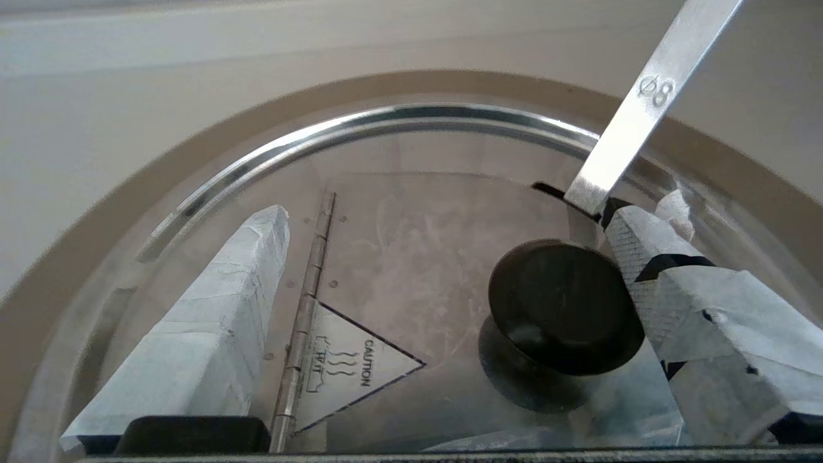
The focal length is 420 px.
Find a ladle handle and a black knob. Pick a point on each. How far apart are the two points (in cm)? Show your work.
Ladle handle: at (649, 109), depth ≈ 14.3 cm
Black knob: at (566, 306), depth ≈ 11.3 cm
Offset across the image ≈ 7.5 cm
Depth offset = 14.3 - 11.3 = 3.0 cm
Straight-line distance = sqrt(offset across the image^2 + depth offset^2) = sqrt(7.5^2 + 3.0^2) = 8.1 cm
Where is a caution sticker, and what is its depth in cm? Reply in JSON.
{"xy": [350, 366], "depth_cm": 12.8}
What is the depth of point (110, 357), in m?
0.129
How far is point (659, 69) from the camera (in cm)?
13.8
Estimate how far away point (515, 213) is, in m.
0.165
